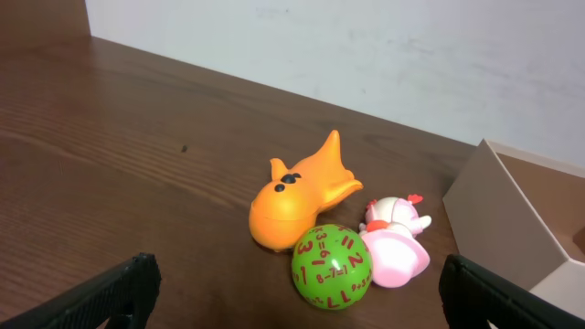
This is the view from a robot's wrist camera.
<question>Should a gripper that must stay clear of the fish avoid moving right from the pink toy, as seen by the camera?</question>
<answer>no</answer>
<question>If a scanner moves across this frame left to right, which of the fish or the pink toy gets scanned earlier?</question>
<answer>the fish</answer>
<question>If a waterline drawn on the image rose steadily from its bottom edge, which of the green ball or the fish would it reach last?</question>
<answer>the fish</answer>
